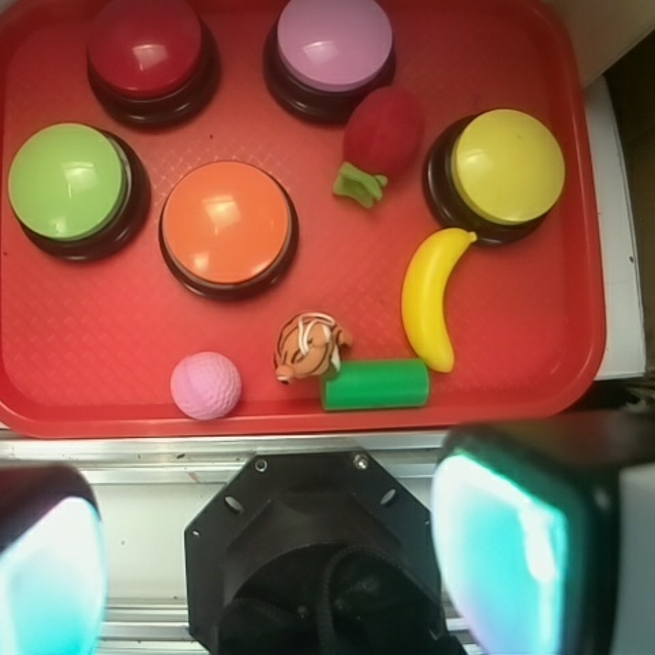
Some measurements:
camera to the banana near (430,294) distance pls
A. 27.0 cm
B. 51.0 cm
A. 27.0 cm
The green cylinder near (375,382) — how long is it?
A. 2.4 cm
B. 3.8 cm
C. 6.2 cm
C. 6.2 cm
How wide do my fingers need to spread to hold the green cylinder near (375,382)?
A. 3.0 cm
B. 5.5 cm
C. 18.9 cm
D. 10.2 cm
A. 3.0 cm
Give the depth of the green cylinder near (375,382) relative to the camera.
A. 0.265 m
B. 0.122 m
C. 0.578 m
A. 0.265 m
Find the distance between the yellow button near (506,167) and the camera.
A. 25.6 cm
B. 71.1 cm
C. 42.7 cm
A. 25.6 cm
